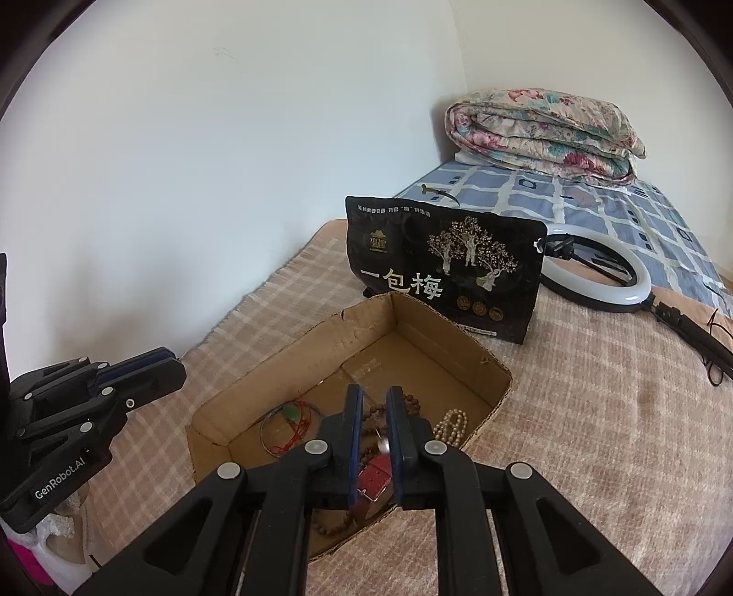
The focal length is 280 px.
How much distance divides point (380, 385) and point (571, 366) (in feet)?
0.707

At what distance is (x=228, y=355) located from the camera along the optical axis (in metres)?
0.366

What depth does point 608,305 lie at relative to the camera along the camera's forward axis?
28.2cm

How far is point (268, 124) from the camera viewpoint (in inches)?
15.20

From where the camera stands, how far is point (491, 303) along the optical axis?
0.907ft

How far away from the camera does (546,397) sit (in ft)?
0.779

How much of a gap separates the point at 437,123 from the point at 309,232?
29.09 inches

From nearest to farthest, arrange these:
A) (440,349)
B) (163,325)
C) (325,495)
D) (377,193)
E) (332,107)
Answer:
(325,495), (440,349), (163,325), (332,107), (377,193)

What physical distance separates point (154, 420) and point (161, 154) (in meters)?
0.379

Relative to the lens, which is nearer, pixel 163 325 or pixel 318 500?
pixel 318 500

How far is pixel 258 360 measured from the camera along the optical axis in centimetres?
34.7

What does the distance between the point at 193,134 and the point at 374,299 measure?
1.201ft

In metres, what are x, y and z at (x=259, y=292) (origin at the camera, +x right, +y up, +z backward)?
(-0.190, 0.046, -0.461)

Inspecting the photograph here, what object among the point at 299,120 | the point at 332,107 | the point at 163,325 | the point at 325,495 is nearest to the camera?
the point at 325,495

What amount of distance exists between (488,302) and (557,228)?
0.321 m

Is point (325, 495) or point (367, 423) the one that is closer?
point (325, 495)

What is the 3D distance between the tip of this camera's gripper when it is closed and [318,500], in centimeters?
6.7

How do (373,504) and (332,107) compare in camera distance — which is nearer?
(373,504)

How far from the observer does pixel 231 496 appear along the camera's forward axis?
0.056 m

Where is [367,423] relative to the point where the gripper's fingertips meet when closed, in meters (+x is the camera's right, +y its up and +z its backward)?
(-0.002, -0.061, -0.122)

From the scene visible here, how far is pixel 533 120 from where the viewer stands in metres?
0.648

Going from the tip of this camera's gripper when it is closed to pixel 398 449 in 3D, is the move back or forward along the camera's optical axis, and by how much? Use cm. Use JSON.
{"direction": "back", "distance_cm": 4.9}

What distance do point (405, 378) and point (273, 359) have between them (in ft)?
0.440

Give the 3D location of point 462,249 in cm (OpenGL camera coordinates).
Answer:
(9.5, 7.1, -27.1)

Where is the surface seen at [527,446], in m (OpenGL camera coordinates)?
(0.144, -0.116, -0.209)

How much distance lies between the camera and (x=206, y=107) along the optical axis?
284 millimetres

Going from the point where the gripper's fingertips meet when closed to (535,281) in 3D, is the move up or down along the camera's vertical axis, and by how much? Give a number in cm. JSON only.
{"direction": "up", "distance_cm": 7.3}
